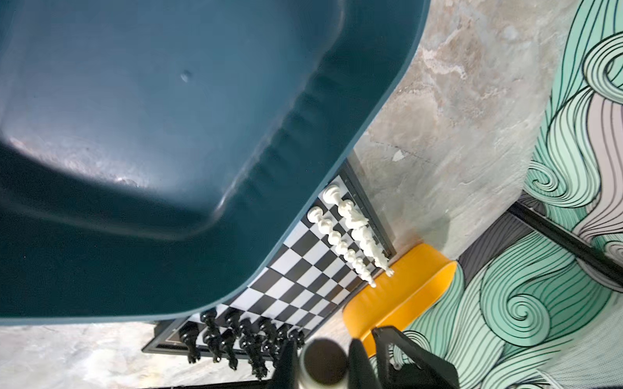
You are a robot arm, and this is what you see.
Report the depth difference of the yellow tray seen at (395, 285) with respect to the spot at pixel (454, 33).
The gap is 20.7 centimetres.
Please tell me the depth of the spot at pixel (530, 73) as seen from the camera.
It's roughly 37.9 centimetres from the lens.
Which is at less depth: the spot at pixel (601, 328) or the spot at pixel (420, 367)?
I'd say the spot at pixel (420, 367).
